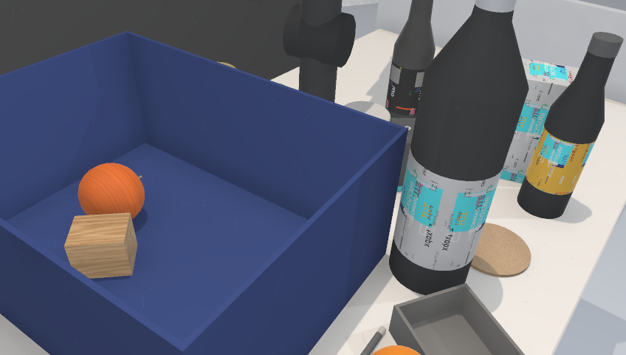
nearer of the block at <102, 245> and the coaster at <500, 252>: block
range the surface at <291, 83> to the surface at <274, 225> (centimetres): 39
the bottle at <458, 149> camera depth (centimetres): 43
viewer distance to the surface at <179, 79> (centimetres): 63
